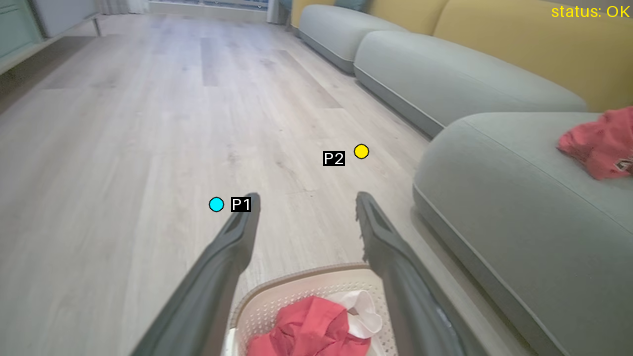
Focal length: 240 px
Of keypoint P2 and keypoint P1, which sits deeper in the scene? Keypoint P2
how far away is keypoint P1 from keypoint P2 ~649 mm
